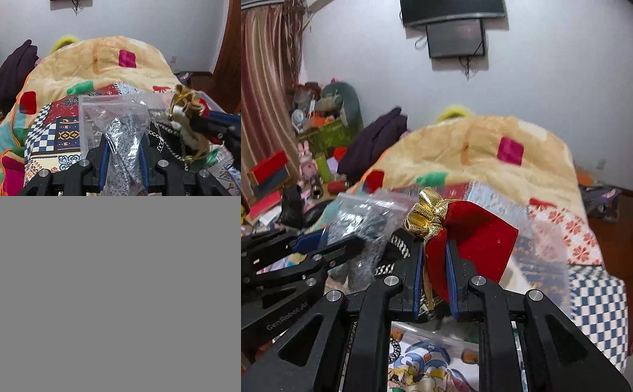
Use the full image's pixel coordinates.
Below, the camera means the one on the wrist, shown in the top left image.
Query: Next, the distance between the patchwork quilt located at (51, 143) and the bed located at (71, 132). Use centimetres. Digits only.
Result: 4.5
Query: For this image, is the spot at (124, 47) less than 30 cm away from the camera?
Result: no
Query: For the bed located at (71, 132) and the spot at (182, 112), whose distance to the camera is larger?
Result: bed located at (71, 132)
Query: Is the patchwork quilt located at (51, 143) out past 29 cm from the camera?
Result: no
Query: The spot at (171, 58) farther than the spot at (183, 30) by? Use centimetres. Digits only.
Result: 21.8
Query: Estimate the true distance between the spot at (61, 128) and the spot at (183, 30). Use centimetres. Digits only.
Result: 173.7
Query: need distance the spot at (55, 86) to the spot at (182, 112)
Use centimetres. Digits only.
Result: 47.6
